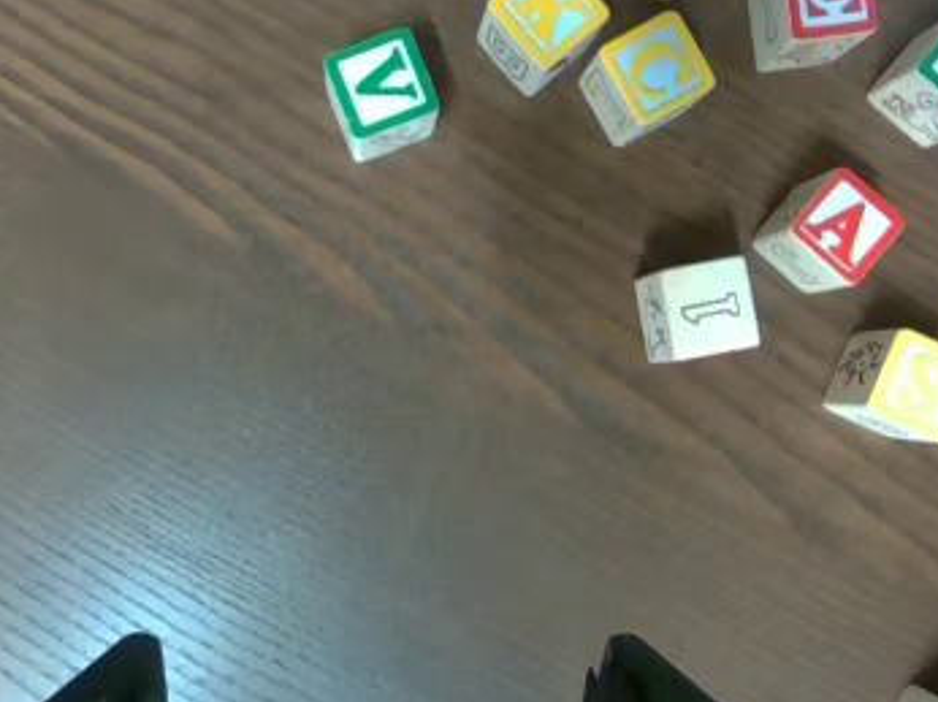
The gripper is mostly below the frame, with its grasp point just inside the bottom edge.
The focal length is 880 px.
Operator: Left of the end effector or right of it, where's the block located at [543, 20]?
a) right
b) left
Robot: a
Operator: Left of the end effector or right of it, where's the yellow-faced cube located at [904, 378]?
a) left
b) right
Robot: b
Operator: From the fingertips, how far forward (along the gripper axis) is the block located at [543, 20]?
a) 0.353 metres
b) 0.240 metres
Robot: b
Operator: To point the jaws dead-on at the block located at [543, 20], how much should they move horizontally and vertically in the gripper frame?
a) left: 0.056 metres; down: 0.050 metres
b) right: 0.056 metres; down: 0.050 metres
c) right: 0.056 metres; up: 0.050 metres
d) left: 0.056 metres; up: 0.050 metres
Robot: c
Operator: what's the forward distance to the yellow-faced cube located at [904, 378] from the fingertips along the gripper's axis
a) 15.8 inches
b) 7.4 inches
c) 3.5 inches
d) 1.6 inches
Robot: b
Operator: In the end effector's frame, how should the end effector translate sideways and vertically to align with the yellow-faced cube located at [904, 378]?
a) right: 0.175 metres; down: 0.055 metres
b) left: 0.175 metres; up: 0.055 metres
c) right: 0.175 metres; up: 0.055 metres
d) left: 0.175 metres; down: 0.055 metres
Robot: a
